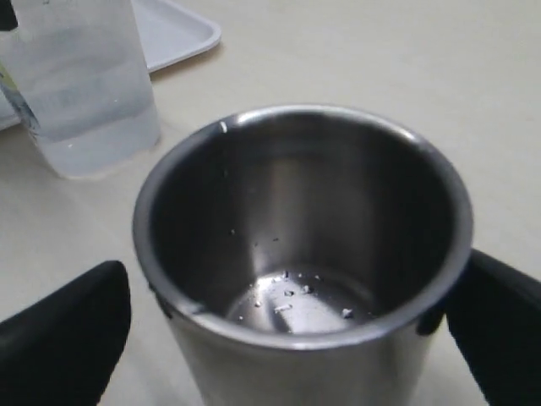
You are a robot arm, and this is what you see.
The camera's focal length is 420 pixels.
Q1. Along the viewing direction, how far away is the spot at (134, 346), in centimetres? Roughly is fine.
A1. 15 cm

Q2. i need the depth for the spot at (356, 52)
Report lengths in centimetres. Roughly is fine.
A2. 31 cm

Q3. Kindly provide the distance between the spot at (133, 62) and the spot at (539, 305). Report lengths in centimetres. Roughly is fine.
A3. 19 cm

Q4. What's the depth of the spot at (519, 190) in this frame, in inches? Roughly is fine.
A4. 8 in

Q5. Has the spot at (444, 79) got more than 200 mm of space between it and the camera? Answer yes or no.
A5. yes

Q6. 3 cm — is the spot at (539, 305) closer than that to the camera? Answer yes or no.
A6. no

